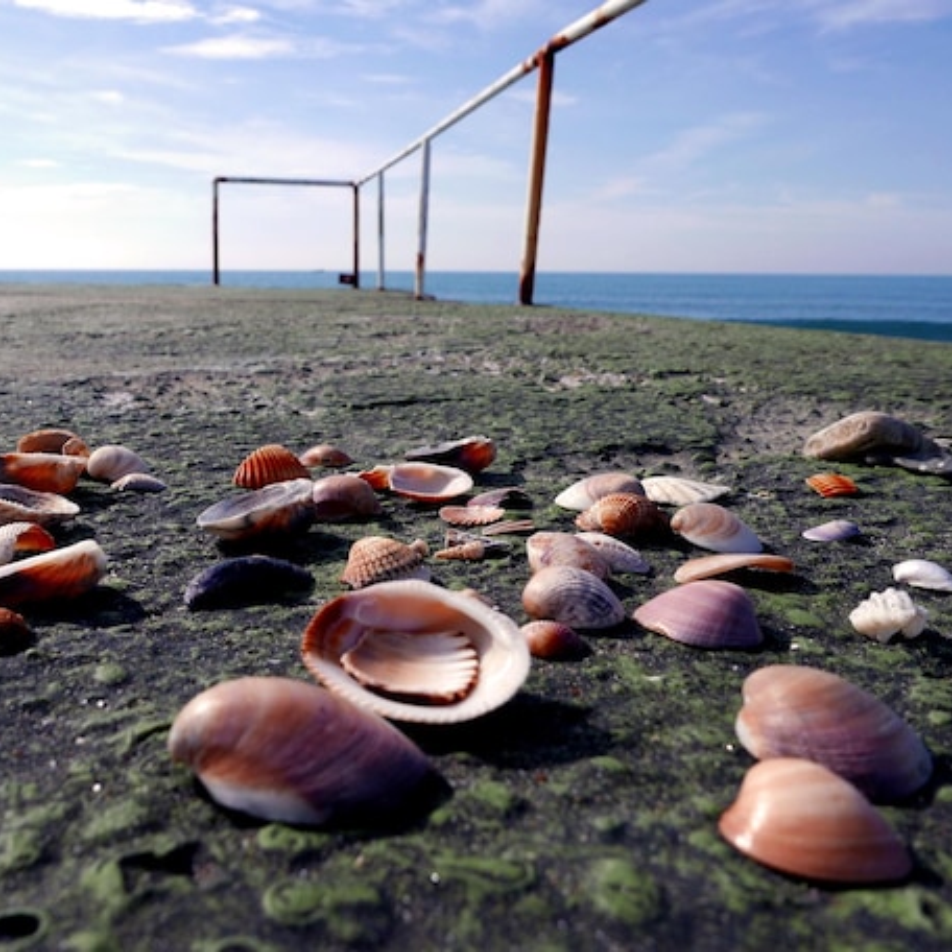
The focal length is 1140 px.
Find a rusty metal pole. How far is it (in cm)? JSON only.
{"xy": [537, 182], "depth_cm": 411.1}
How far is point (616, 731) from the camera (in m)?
0.73
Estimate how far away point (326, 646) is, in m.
0.81
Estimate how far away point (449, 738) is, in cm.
71.9
